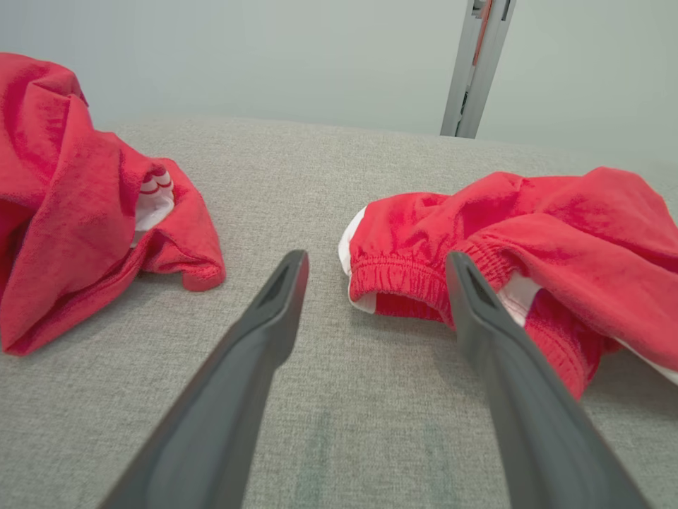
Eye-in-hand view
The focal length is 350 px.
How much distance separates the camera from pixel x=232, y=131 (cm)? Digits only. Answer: 37.5
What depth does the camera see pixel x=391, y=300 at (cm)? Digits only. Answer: 18.8
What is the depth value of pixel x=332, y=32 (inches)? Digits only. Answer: 23.0
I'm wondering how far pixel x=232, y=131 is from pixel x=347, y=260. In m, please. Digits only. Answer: 0.255
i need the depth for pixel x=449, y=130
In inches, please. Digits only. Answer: 27.0
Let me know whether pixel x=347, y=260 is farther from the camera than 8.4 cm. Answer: yes
